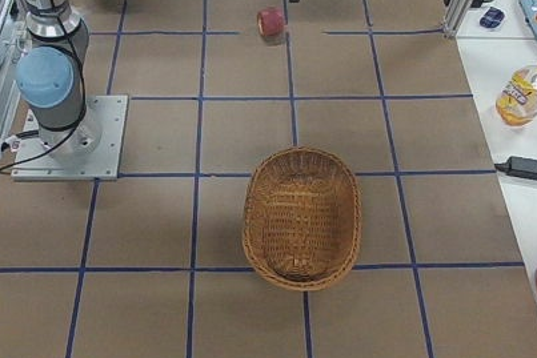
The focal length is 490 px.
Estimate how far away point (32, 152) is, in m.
1.194
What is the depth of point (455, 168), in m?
1.184
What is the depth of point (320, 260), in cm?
105.4
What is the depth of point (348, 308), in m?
1.019
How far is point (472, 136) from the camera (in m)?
1.228
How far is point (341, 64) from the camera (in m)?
1.358
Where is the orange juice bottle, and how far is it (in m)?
(527, 89), 1.244 m
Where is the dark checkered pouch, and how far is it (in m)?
(492, 17), 1.522 m
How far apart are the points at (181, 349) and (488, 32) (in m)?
1.320
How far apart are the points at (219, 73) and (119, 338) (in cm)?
74.0
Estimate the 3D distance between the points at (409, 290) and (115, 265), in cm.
63.0
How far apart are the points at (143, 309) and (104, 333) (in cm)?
8.9
